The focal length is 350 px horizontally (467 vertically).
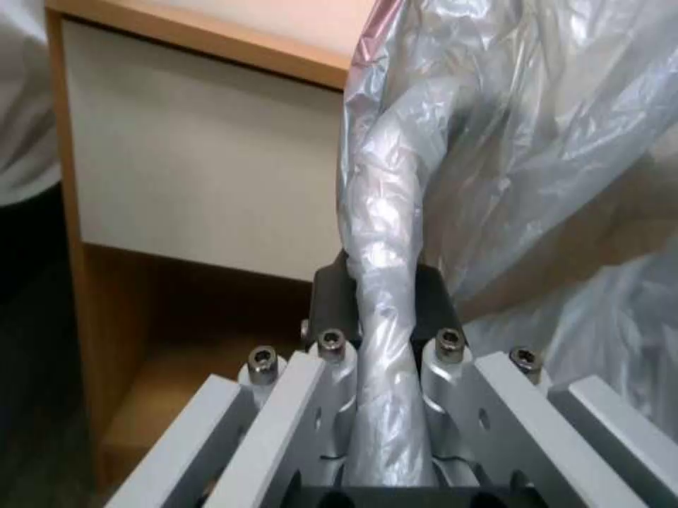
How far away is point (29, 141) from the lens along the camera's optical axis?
1.041ft

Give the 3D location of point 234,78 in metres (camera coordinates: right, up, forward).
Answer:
(-0.084, 0.106, 0.274)

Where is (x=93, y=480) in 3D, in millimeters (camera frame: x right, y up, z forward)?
(-320, -221, 443)

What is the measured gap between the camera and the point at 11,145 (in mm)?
299

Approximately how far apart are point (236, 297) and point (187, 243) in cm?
35.3

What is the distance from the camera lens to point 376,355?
3.95 inches

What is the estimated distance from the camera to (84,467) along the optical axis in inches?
17.76

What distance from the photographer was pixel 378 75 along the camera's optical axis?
0.134 m

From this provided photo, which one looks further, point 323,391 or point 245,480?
point 323,391

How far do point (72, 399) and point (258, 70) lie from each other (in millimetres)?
492

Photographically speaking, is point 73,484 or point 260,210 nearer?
point 260,210

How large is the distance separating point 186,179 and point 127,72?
0.075m

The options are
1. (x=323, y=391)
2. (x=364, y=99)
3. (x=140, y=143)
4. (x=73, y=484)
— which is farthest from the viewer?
(x=73, y=484)

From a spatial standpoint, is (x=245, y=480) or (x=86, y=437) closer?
(x=245, y=480)

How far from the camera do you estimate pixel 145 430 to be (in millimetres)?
439

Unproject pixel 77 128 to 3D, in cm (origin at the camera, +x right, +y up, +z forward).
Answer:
(-21.6, 7.8, 28.1)

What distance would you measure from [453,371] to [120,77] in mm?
298

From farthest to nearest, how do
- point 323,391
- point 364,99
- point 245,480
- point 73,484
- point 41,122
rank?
point 73,484 → point 41,122 → point 364,99 → point 323,391 → point 245,480

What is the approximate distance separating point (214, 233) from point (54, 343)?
1.261ft

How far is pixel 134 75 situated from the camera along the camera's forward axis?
0.880 feet

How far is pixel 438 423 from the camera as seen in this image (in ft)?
0.317

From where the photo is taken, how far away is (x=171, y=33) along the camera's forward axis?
0.251m

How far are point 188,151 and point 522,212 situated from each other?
25.8cm
